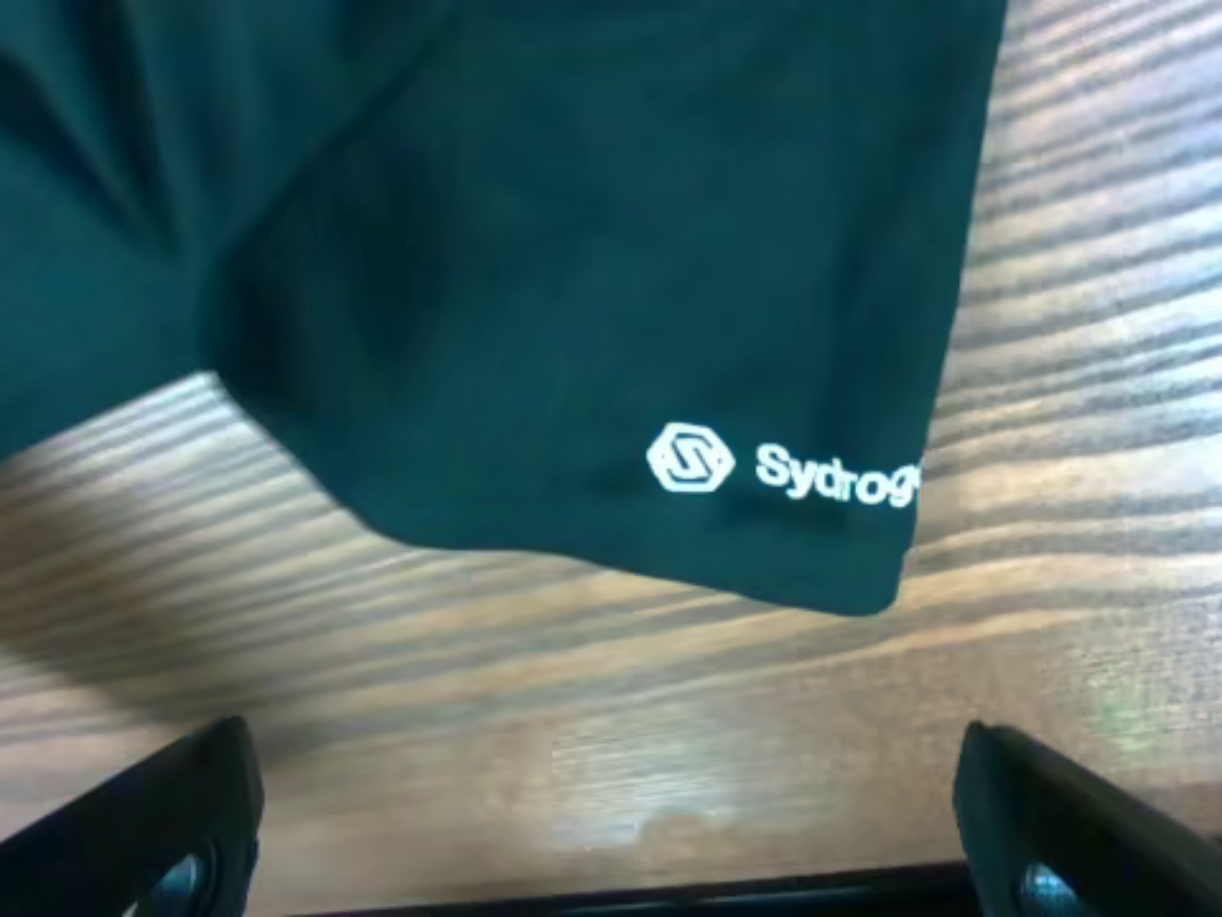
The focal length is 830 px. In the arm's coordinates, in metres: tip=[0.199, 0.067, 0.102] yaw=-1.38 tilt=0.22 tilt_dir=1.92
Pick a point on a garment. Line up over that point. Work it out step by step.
Garment: pixel (518, 230)
Spot straight below the gripper: (728, 403)
Gap right in the picture ≈ -0.050 m
Gap up in the picture ≈ 0.036 m
Picture right, in the arm's axes = (cos(yaw), sin(yaw)) = (cos(-1.38), sin(-1.38)) = (0.190, -0.982)
Picture up, in the arm's axes = (-sin(yaw), cos(yaw)) = (0.982, 0.190)
Move = gap right * picture right + gap up * picture up = -0.050 * (0.190, -0.982) + 0.036 * (0.982, 0.190) = (0.026, 0.056) m
Target = tip + move = (0.199, 0.067) + (0.026, 0.056) = (0.225, 0.123) m
Distance to move = sqrt(0.026^2 + 0.056^2) = 0.062 m
Lined up to begin with (within 0.02 m)? 0.062 >= 0.02, so no
